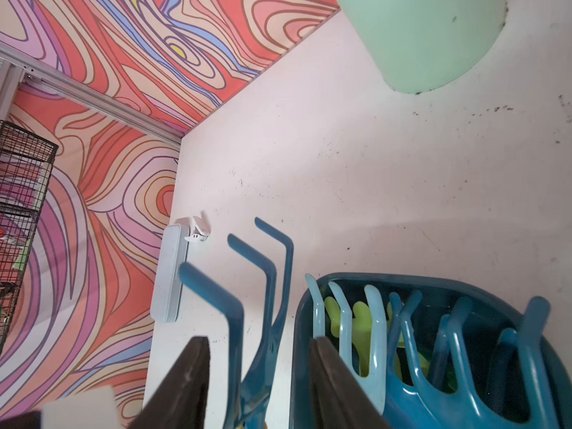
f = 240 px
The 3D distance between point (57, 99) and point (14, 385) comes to 59 cm.
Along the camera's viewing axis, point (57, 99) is 53 cm out.
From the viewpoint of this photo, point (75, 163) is 54 cm away.
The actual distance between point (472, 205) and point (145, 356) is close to 75 cm.
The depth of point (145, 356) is 60 cm.
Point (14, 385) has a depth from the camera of 42 cm.
